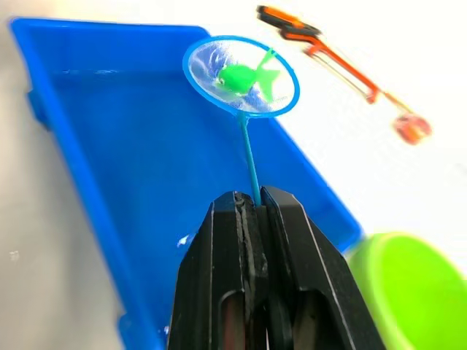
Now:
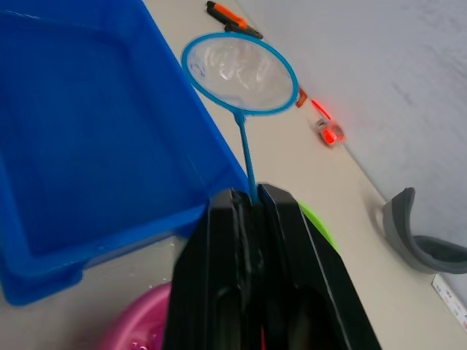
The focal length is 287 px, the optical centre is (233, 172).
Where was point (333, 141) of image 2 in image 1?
[418, 138]
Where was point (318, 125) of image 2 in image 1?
[398, 121]
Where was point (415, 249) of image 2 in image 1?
out of view
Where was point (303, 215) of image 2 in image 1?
on the gripper
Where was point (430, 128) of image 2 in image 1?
out of view
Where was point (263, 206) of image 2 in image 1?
on the gripper
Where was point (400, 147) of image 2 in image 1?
out of view
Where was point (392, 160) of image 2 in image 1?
out of view
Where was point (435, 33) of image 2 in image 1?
out of view
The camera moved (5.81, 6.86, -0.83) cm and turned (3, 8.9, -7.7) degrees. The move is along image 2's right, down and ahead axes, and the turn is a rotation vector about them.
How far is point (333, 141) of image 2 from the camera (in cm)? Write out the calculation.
In image 1: (418, 138)
Lens distortion: small
Corrected for the turn = (418, 138) rotated by (-3, -8.9, 7.7) degrees = (362, 175)
Disparity in y = 175 - 141 = 34 px
Pixels from centre = 175 - 172 = 3 px
Depth = (focal length * move down - pixels from centre * move ahead) / disparity = (287 * 6.86 - 3 * (-0.83)) / 34 = (1968.82 - (-2.49)) / 34 = 1971.31 / 34 = 58.0 cm
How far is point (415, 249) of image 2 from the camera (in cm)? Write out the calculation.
In image 1: out of view, so can't triangulate
Depth ≈ 47.0 cm
